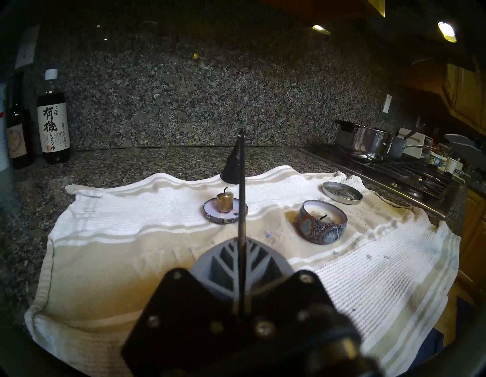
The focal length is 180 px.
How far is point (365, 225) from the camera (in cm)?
26.7
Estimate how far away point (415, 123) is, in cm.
133.2
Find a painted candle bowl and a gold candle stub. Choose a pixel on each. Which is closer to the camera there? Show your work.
Painted candle bowl: at (321, 221), depth ~ 20.6 cm
Gold candle stub: at (225, 198), depth ~ 24.3 cm
Depths: 20.6 < 24.3
Closer to the camera: painted candle bowl
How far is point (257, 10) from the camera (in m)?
0.460
